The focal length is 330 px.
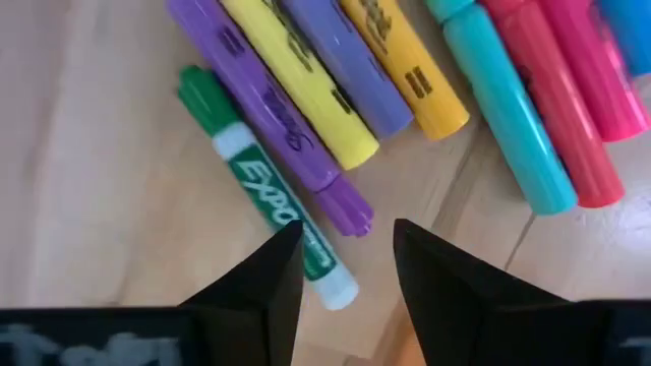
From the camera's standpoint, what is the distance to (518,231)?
6.36 inches

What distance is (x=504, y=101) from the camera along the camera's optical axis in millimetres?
132

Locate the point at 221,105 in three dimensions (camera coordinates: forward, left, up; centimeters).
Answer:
(13.5, 4.2, 3.1)

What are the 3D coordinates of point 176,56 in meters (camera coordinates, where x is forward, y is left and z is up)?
(0.141, 0.063, 0.054)

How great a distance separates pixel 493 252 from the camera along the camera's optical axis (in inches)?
6.44

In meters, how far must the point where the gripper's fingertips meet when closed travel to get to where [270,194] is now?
0.047

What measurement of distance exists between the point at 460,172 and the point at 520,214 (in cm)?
3.8

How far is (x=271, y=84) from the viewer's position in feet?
0.422

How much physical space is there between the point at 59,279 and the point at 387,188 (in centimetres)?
17.2

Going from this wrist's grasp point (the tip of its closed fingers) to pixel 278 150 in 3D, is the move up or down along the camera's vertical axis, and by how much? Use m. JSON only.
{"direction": "up", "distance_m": 0.031}

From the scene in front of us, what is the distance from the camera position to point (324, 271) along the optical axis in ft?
0.474

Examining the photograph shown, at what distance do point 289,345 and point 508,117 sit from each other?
0.390ft

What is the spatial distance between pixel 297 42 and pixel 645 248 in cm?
19.4

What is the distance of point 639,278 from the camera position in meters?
0.168

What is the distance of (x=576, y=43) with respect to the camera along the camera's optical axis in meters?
0.126

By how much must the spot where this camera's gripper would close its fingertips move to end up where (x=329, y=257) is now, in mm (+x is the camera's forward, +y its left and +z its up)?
(36, 8, -15)

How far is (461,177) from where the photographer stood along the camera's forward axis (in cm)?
15.4

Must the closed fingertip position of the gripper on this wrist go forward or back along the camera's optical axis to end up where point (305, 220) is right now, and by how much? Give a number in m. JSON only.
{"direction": "forward", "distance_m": 0.034}

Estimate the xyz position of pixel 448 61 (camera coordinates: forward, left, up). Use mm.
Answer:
(142, -54, 52)

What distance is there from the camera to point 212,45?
0.408 feet

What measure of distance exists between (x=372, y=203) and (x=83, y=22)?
148 millimetres

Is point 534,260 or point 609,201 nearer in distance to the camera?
point 609,201

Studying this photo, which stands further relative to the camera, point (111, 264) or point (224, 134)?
point (111, 264)

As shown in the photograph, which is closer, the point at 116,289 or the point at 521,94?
the point at 521,94

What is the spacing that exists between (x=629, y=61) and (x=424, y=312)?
131 millimetres

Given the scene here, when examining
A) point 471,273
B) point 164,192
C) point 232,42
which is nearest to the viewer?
point 471,273

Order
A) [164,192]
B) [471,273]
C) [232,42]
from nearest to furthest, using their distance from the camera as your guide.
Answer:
[471,273] < [232,42] < [164,192]
